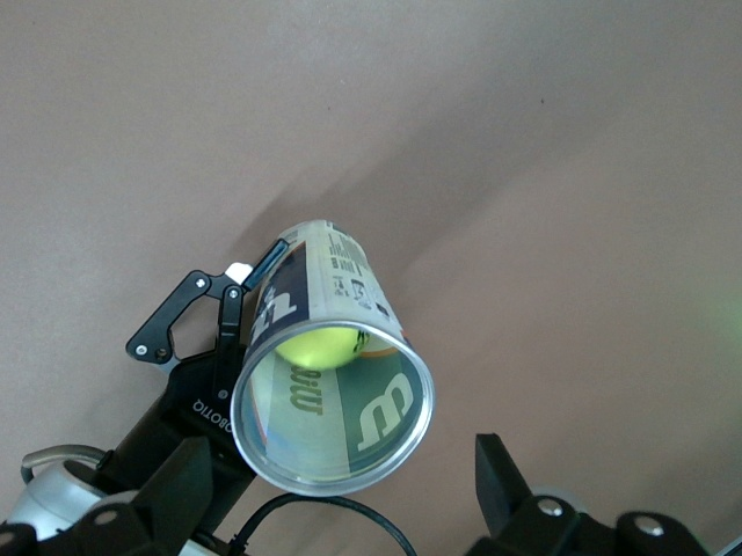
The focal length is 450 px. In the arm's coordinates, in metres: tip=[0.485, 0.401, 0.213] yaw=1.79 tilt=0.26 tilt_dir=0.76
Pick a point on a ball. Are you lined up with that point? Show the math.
Ball: at (333, 346)
Where the gripper would land: (330, 337)
Error right in the image ≈ 0.002 m
Error up in the image ≈ -0.007 m
Image right, in the arm's axes = (cos(yaw), sin(yaw)) = (cos(1.79), sin(1.79)) = (-0.217, 0.976)
Image up, in the arm's axes = (-sin(yaw), cos(yaw)) = (-0.976, -0.217)
Move = error right × image right + error up × image up = 0.002 × (-0.217, 0.976) + (-0.007) × (-0.976, -0.217) = (0.006, 0.003) m
New position = tip + move = (0.485, 0.401) + (0.006, 0.003) = (0.491, 0.404) m
Distance to move = √(0.006² + 0.003²) = 0.007 m
Lined up (within 0.02 m)? 0.007 < 0.02, so yes
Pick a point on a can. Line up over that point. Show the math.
Can: at (333, 396)
Where the gripper would land: (330, 337)
Error right in the image ≈ 0.000 m
Error up in the image ≈ -0.025 m
Image right, in the arm's axes = (cos(yaw), sin(yaw)) = (cos(1.79), sin(1.79)) = (-0.217, 0.976)
Image up, in the arm's axes = (-sin(yaw), cos(yaw)) = (-0.976, -0.217)
Move = error right × image right + error up × image up = 0.000 × (-0.217, 0.976) + (-0.025) × (-0.976, -0.217) = (0.024, 0.005) m
New position = tip + move = (0.485, 0.401) + (0.024, 0.005) = (0.509, 0.406) m
Distance to move = √(0.024² + 0.005²) = 0.025 m
Lined up before moving (within 0.02 m)? 0.025 ≥ 0.02, so no
